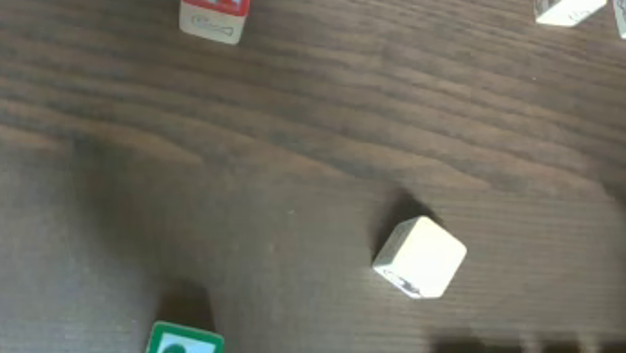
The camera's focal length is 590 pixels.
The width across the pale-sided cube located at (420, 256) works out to 3.7 centimeters.
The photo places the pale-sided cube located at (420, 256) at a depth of 28.7 centimeters.
